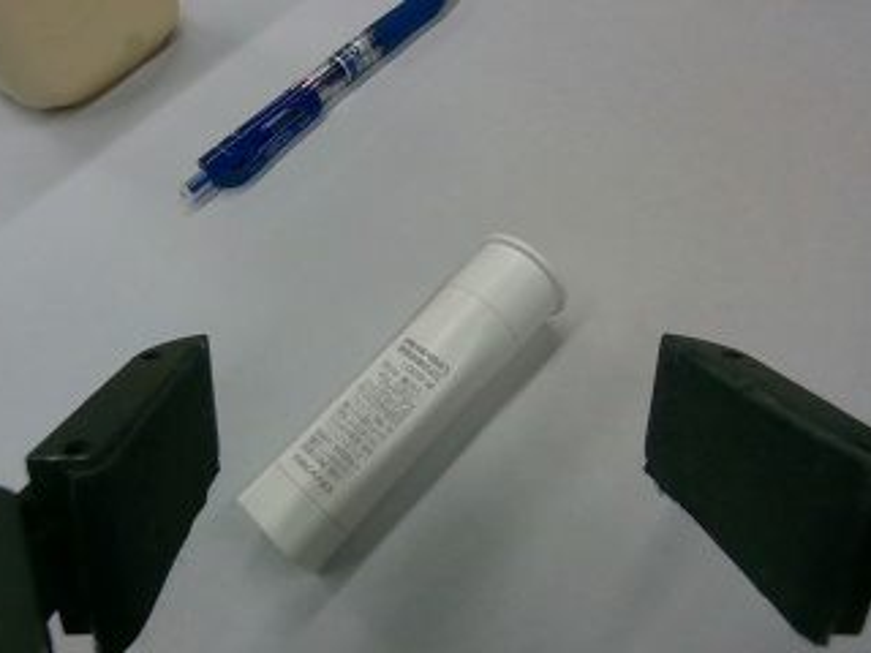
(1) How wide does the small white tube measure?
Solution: 21 mm
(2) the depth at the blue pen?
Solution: 203 mm
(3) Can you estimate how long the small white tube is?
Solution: 87 mm
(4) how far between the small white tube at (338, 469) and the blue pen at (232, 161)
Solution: 124 mm
